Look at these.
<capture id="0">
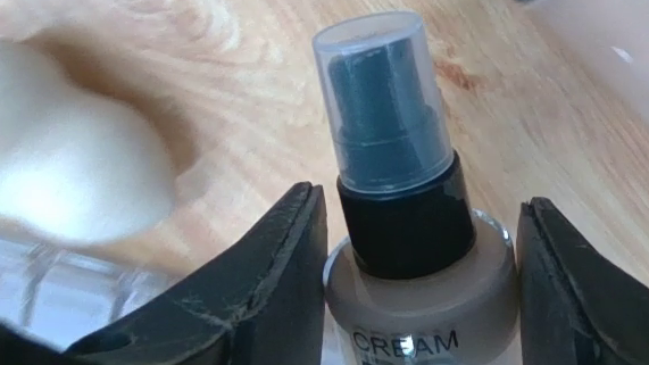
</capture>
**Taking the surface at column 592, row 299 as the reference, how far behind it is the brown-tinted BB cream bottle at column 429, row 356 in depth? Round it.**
3 cm.

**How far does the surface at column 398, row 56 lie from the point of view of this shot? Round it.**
11 cm.

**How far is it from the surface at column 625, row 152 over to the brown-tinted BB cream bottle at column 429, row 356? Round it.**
10 cm.

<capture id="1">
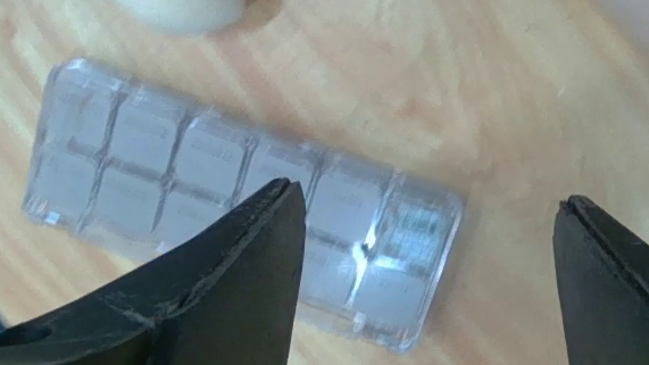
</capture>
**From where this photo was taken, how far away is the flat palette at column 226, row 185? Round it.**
22 cm.

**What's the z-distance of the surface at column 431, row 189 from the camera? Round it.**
22 cm.

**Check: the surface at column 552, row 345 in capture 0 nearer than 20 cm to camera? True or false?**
True.

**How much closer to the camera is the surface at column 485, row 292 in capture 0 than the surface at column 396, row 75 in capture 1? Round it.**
9 cm.

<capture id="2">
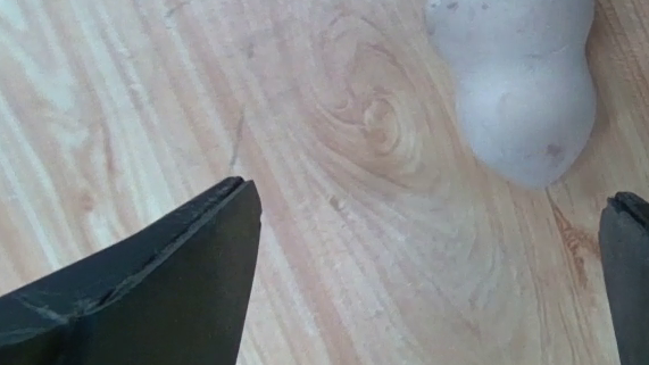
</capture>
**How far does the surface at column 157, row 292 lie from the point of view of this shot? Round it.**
10 cm.

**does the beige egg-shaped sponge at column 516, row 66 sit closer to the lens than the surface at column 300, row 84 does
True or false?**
True.

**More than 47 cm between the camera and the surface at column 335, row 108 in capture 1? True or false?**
False.

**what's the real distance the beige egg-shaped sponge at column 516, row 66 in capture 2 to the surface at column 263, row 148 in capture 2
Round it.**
8 cm.

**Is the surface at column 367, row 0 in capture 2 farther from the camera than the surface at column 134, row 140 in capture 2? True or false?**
False.

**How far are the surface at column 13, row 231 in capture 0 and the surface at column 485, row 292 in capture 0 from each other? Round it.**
14 cm.

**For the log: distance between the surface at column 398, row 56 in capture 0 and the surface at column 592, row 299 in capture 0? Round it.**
4 cm.

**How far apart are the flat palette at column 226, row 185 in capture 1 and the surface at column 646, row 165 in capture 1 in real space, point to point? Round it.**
12 cm.

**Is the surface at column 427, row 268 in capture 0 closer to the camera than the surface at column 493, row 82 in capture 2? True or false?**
True.

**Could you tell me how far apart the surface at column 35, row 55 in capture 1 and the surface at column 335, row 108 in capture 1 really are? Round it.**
10 cm.

